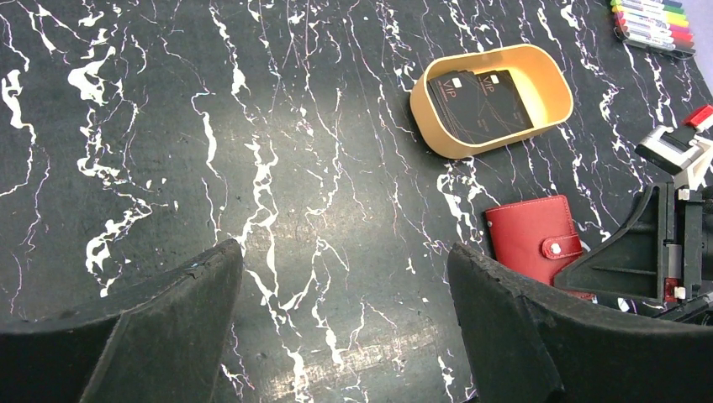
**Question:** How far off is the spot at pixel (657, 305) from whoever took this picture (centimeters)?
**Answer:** 42.4cm

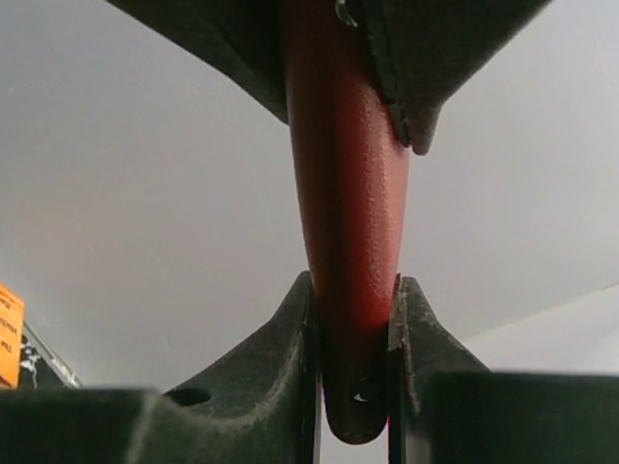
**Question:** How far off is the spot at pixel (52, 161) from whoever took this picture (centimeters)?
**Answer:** 67.5cm

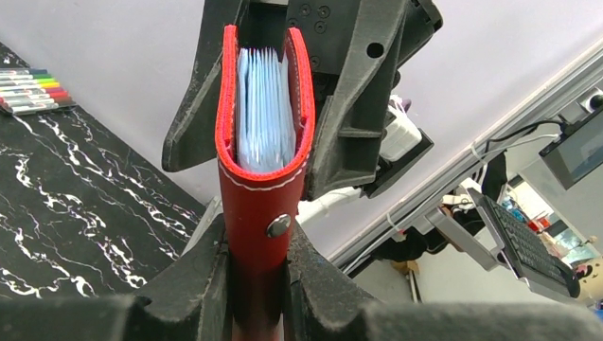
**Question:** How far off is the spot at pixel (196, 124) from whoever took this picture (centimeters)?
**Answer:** 16.7cm

